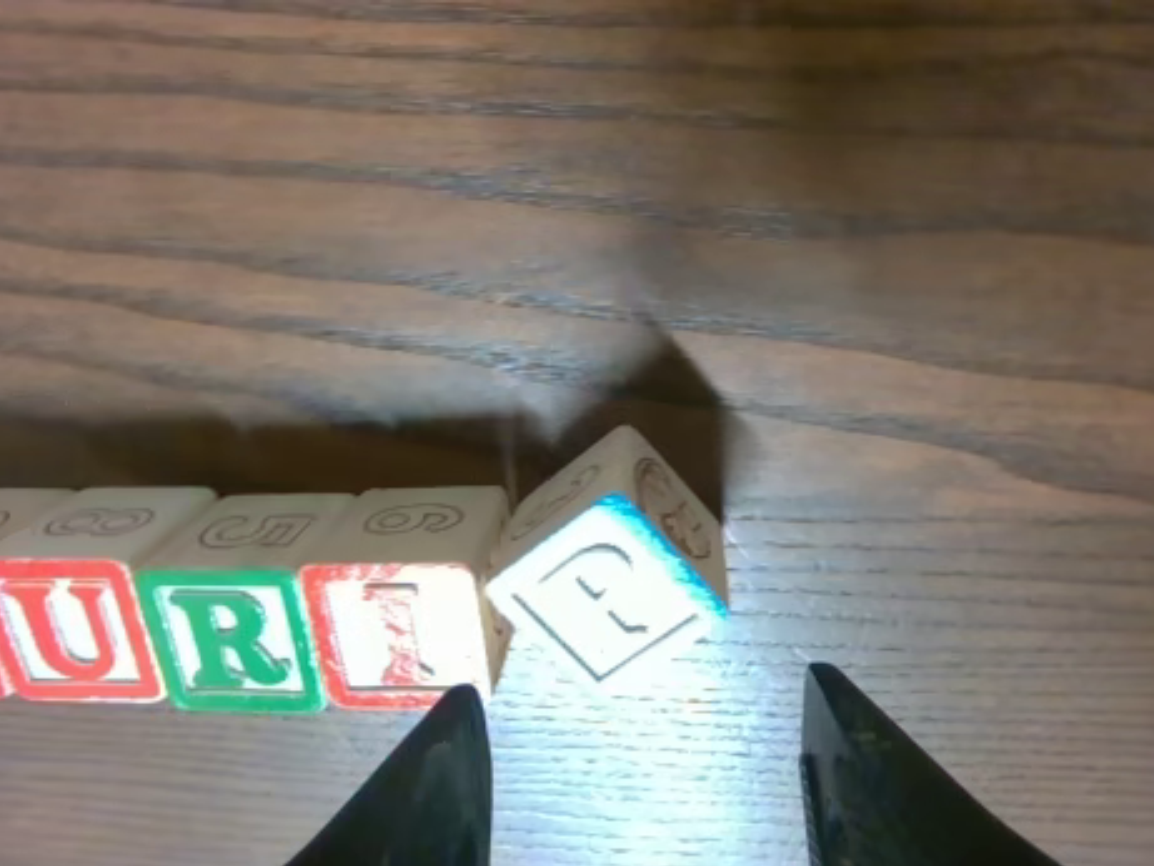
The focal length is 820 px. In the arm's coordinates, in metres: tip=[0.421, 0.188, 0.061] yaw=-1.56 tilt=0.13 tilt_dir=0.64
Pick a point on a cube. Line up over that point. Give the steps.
Cube: pixel (612, 551)
Going straight down, the gripper lands at: (641, 587)
Offset right in the image ≈ -0.005 m
Offset up in the image ≈ 0.007 m
Image right, in the arm's axes = (cos(yaw), sin(yaw)) = (cos(-1.56), sin(-1.56)) = (0.011, -1.000)
Image up, in the arm's axes = (-sin(yaw), cos(yaw)) = (1.000, 0.011)
Move = offset right · image right + offset up · image up = -0.005 · (0.011, -1.000) + 0.007 · (1.000, 0.011) = (0.007, 0.005) m
Target = tip + move = (0.421, 0.188) + (0.007, 0.005) = (0.428, 0.193) m
Length of the move = √(0.007² + 0.005²) = 0.009 m
Lined up to begin with (within 0.02 m)? 0.009 < 0.02, so yes
